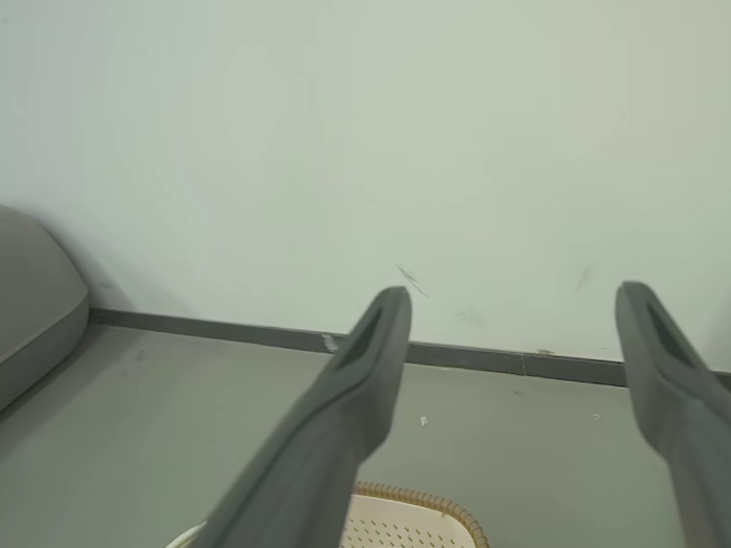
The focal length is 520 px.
- What's the distance from my viewpoint to the point at (592, 297)?
a) 619 millimetres b) 2315 millimetres c) 4477 millimetres d) 1197 millimetres
- a
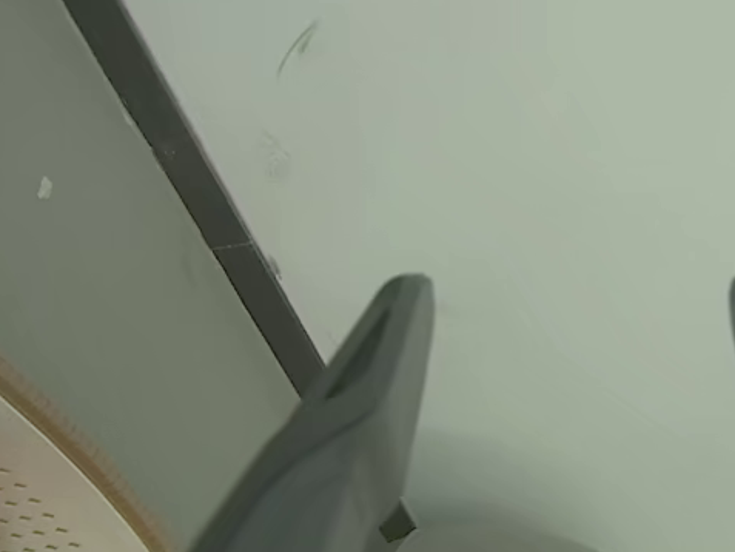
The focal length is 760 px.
- What's the distance from my viewpoint to the point at (496, 346)?
a) 722 millimetres b) 1329 millimetres c) 2446 millimetres
- a
